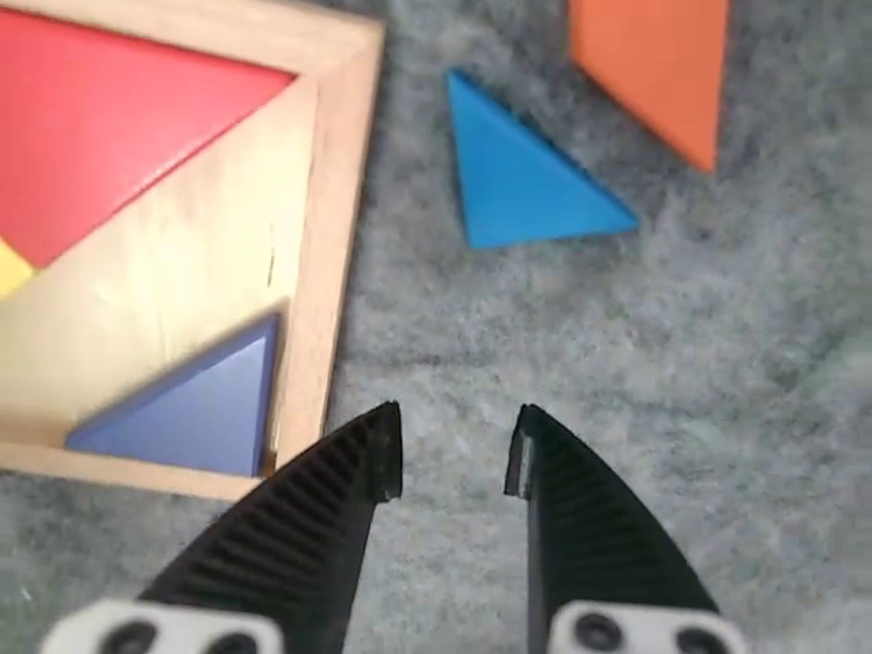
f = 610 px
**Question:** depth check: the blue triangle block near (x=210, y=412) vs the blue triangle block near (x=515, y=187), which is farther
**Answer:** blue triangle block near (x=210, y=412)

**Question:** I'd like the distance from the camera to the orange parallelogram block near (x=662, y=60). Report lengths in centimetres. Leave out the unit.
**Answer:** 10.6

